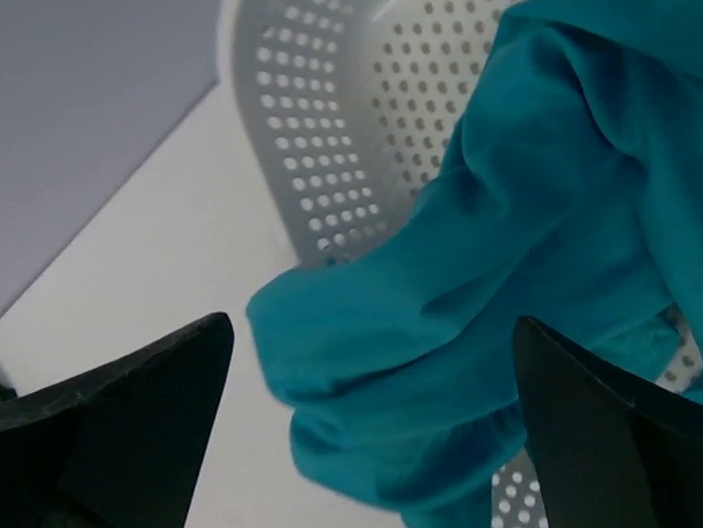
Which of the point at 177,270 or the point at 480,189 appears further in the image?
the point at 177,270

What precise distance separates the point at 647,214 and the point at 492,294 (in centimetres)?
7.1

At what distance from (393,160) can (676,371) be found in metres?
0.188

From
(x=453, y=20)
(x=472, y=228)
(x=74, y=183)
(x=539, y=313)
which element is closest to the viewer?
(x=472, y=228)

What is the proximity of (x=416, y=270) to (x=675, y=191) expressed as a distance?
101 mm

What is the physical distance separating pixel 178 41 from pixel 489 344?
24.8 cm

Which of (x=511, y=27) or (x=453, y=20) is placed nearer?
(x=511, y=27)

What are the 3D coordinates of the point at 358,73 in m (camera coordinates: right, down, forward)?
(0.005, -0.110, 0.304)

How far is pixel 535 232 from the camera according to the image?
0.198 metres

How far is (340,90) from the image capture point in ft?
1.005

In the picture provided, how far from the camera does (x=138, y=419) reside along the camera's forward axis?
9.8 centimetres

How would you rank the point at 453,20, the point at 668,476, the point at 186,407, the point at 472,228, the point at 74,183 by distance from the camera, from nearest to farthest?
the point at 668,476, the point at 186,407, the point at 472,228, the point at 453,20, the point at 74,183

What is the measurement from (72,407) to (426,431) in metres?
0.165

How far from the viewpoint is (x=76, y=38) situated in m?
0.272

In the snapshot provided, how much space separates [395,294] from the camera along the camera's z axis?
0.198 meters

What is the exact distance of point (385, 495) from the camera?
0.817ft

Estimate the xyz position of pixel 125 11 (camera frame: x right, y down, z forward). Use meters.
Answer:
(-0.113, -0.127, 0.270)

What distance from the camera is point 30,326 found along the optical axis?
61.9 cm

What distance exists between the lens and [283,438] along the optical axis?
44.0 centimetres

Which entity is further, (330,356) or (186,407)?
(330,356)

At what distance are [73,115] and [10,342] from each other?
1.442 ft

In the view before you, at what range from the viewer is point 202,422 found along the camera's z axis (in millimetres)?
130

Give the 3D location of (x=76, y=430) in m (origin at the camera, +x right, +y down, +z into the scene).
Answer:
(-0.040, 0.024, 0.080)
